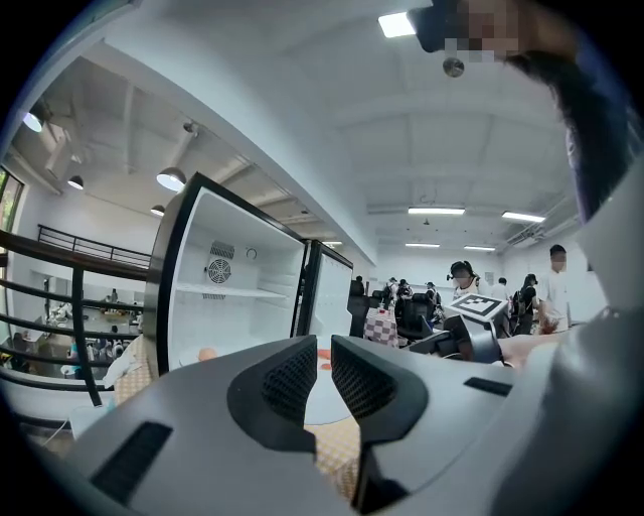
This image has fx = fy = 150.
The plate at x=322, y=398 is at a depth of 36 cm.
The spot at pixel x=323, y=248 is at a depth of 58 cm.
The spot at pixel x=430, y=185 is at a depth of 280 cm.
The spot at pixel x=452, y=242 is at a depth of 469 cm.
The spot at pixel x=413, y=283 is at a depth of 502 cm.
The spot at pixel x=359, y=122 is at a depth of 193 cm.
